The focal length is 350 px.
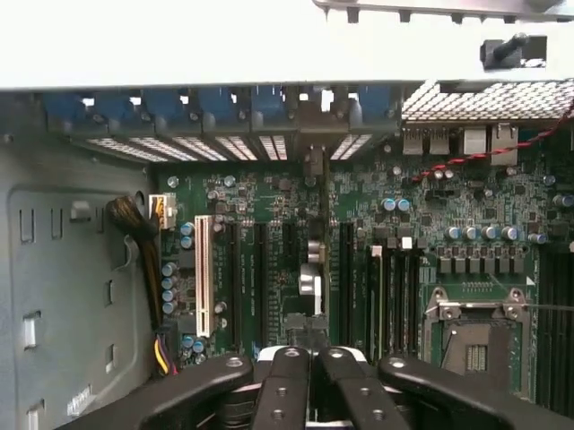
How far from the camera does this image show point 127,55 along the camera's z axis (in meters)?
0.106

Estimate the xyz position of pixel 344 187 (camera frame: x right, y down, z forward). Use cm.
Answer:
(4.2, -2.3, 25.5)

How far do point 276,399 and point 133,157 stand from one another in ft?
0.598

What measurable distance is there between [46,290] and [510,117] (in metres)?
0.263

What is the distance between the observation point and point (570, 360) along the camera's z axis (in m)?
0.252

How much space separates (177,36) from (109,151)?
107mm

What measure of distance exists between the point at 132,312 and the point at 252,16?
0.234m

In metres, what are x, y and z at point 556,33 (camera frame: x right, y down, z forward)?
(0.080, -0.055, 0.104)

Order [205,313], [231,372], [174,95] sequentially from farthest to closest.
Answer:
[205,313] → [174,95] → [231,372]

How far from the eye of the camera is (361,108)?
14.3cm

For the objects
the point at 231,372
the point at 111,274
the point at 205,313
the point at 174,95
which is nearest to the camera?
the point at 231,372

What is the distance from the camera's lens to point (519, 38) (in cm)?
9.4

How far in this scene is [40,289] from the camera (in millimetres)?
148

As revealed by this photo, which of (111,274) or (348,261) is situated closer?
(111,274)

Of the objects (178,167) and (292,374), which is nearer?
(292,374)

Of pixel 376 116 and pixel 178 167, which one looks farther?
pixel 178 167

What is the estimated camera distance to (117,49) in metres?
0.106

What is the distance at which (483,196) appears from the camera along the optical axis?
25.0cm

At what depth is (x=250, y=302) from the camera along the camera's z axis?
0.258 metres

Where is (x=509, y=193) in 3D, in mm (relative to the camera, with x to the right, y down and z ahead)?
(161, -18, 251)

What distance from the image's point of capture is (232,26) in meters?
0.105

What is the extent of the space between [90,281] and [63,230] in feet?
0.114

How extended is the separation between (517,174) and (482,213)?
3.7cm
